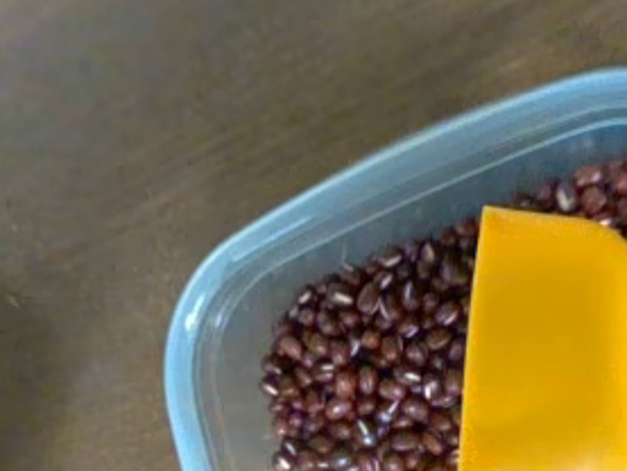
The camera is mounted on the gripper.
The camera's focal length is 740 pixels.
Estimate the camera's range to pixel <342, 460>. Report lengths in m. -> 0.201 m
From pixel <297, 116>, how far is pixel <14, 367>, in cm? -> 16.7 cm
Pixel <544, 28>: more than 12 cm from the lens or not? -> yes
